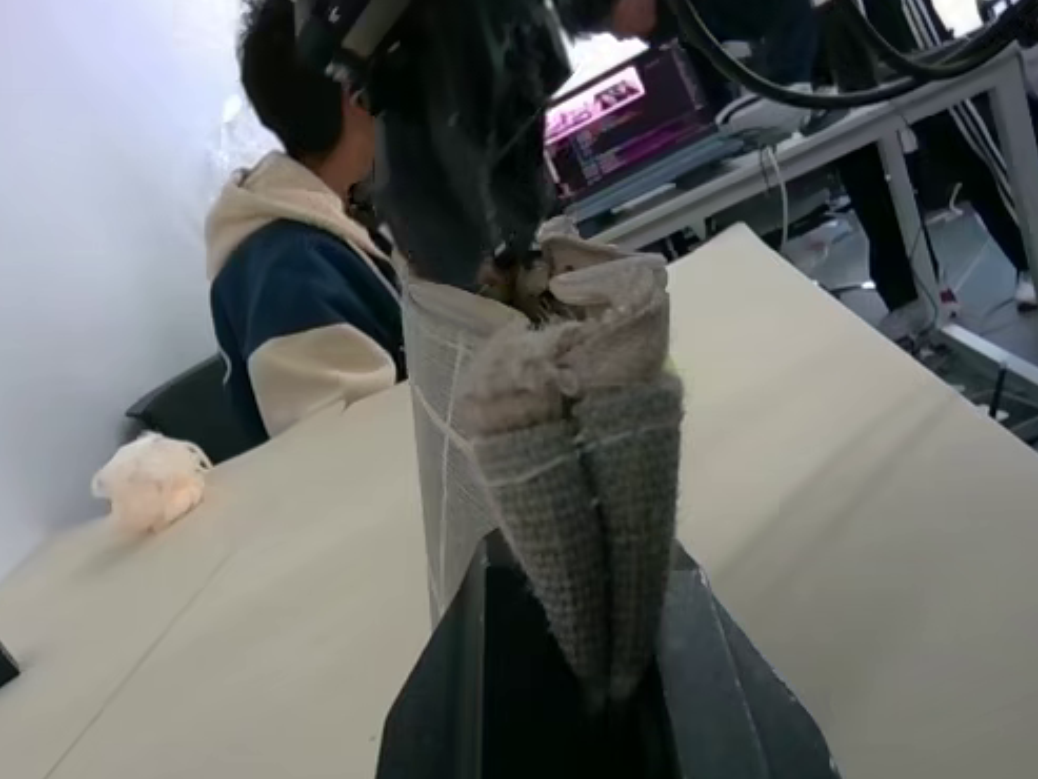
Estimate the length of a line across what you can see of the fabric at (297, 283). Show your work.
Actual size ≈ 19.9 cm
Endpoints: (214, 319), (377, 250)
Size in the image = √((377 - 214)² + (319 - 250)²) = 177 px
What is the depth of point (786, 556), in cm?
25.7
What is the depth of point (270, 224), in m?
0.913
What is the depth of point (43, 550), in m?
0.828
